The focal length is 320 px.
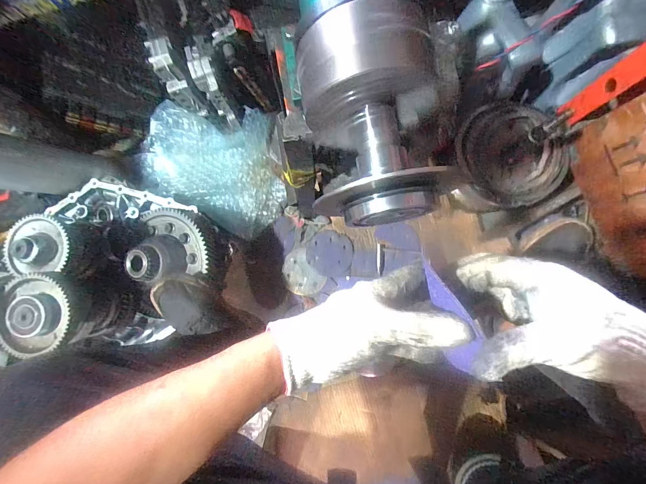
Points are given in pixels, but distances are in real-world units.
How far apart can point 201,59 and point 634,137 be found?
2.543ft

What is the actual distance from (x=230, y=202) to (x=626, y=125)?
78.6 cm

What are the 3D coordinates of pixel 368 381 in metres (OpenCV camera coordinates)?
(0.112, 0.343, 0.795)

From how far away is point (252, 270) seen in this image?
0.864m

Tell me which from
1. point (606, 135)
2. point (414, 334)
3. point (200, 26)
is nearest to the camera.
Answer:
point (414, 334)

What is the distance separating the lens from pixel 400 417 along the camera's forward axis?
31.02 inches

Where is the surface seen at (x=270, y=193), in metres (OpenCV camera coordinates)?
(-0.140, -0.127, 0.855)

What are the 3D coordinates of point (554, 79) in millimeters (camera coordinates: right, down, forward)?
(499, -351, 700)

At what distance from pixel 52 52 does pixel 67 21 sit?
0.248ft

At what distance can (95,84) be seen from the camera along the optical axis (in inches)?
31.22

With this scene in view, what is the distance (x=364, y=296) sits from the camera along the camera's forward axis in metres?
0.265

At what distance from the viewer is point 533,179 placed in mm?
635

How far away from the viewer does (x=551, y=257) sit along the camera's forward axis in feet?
1.901

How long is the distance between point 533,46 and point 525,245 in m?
0.347

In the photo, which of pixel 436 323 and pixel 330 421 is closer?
pixel 436 323

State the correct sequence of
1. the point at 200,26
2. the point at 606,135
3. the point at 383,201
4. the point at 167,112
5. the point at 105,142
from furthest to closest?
1. the point at 105,142
2. the point at 167,112
3. the point at 200,26
4. the point at 606,135
5. the point at 383,201

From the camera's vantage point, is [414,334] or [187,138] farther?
[187,138]

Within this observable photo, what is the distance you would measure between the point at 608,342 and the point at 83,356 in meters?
0.838

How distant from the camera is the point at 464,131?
0.637 meters

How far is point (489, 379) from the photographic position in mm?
225

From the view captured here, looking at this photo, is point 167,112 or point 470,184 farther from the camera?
point 167,112

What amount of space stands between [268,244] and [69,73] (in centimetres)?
59.8

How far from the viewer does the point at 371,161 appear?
28.8cm
